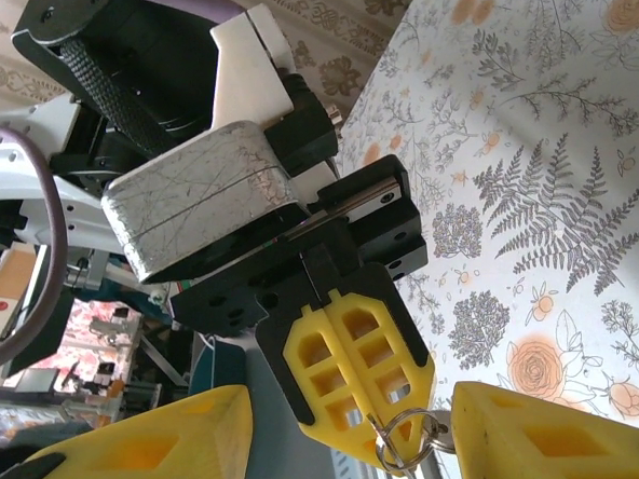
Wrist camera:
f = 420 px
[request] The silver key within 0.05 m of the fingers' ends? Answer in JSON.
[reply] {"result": false}
